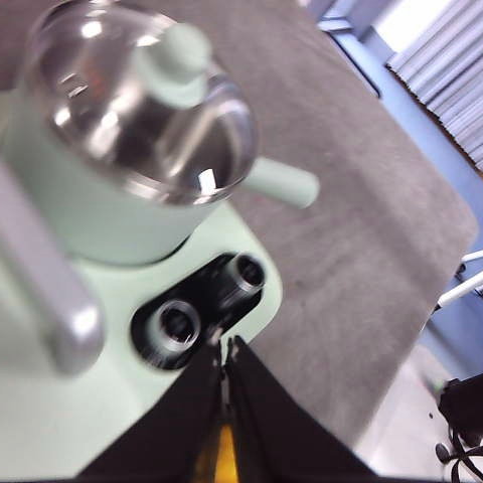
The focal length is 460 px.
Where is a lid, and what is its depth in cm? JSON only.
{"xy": [127, 81], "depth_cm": 27.6}
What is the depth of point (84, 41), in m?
0.291
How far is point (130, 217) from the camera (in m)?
0.277
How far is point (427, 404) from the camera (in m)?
0.501
